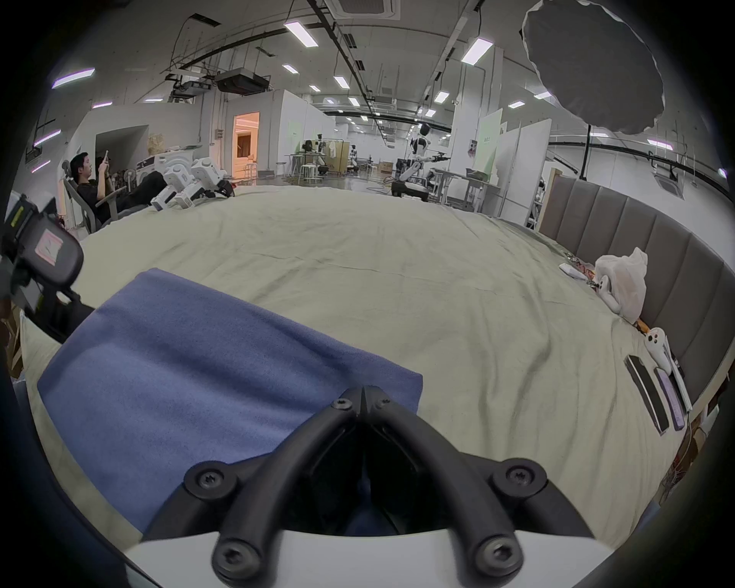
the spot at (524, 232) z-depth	74.7 cm
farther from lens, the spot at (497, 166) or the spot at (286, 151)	the spot at (286, 151)
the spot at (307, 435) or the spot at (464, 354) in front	the spot at (307, 435)
